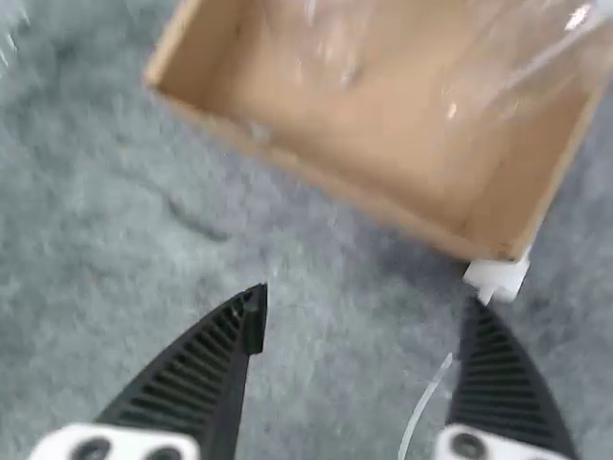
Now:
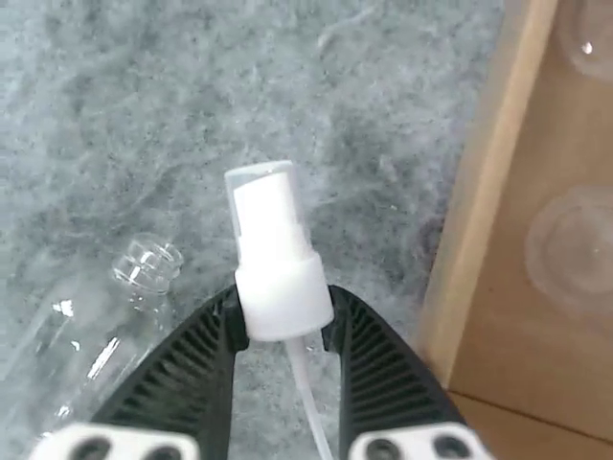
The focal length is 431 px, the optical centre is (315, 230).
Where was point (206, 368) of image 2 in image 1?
on the gripper
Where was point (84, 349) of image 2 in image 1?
out of view
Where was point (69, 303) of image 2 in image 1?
out of view
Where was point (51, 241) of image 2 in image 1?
out of view
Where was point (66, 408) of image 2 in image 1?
out of view
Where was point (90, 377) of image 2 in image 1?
out of view
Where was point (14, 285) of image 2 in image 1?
out of view
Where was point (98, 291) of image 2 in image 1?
out of view
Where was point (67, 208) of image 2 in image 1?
out of view
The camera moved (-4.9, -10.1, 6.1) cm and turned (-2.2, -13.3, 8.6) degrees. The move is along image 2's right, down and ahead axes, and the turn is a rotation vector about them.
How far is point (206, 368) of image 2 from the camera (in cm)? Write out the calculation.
In image 1: it moves with the camera, so can't triangulate
Depth ≈ 9.4 cm
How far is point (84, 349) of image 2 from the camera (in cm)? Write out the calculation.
In image 1: out of view, so can't triangulate
Depth ≈ 17.4 cm
